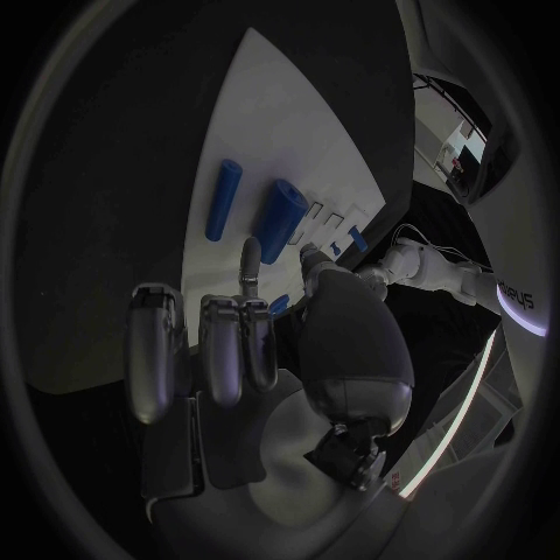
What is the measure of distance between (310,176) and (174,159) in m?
0.12

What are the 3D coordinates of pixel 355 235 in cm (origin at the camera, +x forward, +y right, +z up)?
(27.9, 15.5, 6.9)

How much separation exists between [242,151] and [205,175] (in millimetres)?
28

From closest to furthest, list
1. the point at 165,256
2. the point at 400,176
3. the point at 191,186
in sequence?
the point at 191,186
the point at 165,256
the point at 400,176

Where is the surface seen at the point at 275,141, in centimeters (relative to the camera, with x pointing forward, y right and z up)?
(9.9, 0.0, 8.1)

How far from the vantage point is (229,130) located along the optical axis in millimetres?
78

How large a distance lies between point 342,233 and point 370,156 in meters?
0.14

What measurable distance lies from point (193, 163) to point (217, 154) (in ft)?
0.05

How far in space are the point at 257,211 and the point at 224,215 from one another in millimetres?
44

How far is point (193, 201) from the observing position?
0.10m

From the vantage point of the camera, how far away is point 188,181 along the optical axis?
89 mm

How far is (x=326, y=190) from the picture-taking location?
17.1cm

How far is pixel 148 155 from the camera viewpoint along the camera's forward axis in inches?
2.49

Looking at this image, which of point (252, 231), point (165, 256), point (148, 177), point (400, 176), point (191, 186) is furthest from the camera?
point (400, 176)

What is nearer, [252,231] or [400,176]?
[252,231]

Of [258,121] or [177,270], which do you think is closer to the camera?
[258,121]

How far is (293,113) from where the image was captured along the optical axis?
0.289ft

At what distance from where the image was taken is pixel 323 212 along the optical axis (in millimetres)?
178

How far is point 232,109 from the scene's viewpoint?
2.73 inches

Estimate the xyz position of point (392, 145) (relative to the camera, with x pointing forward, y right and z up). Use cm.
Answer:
(16.7, 17.8, 16.4)

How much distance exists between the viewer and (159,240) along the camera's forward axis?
107 mm

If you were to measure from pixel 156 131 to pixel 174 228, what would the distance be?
0.203 ft

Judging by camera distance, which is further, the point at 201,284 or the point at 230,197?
the point at 201,284
